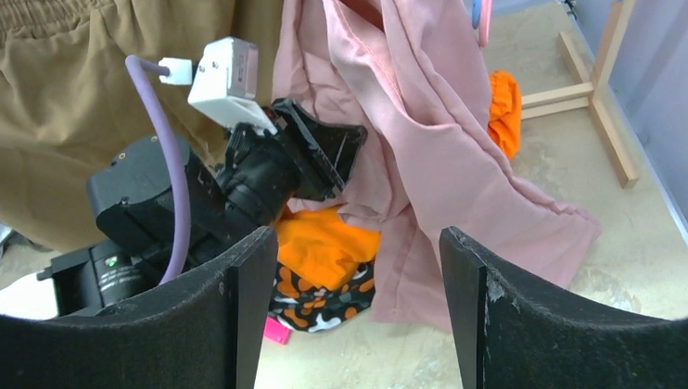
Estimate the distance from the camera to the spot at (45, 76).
From the viewpoint of this photo, the spot at (45, 76) is 13.6 in away.
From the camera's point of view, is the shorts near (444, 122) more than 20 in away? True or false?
False
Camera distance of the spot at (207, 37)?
The spot at (207, 37) lies at roughly 15.2 in from the camera.
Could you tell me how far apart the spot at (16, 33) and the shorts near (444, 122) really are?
The straight-line distance between the spot at (16, 33) and the shorts near (444, 122) is 13.8 in.
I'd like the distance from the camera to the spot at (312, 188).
Measured from the camera, the spot at (312, 188) is 13.6 in away.
